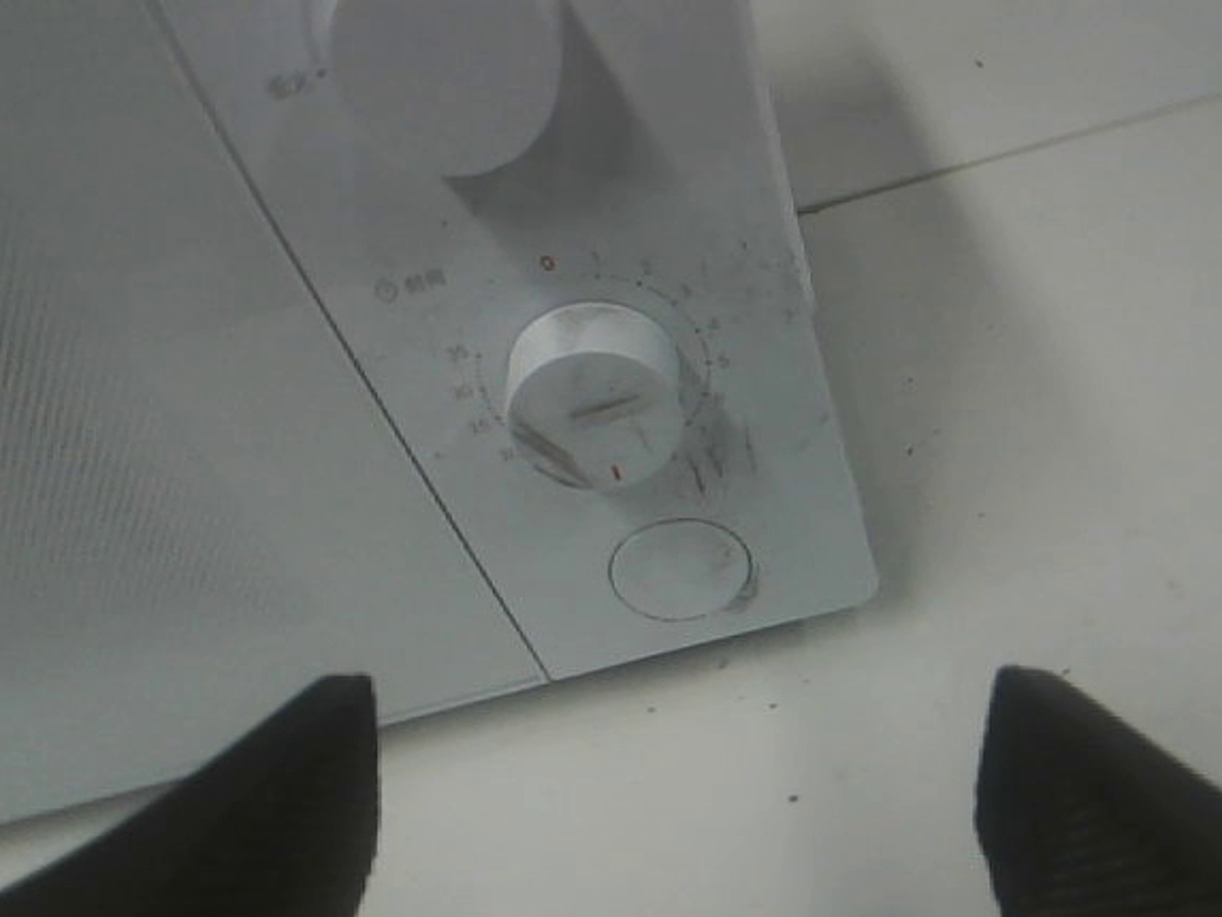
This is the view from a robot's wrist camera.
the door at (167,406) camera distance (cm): 23
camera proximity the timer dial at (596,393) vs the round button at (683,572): timer dial
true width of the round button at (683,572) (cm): 4
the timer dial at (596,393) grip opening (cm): 3
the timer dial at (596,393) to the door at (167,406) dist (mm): 94
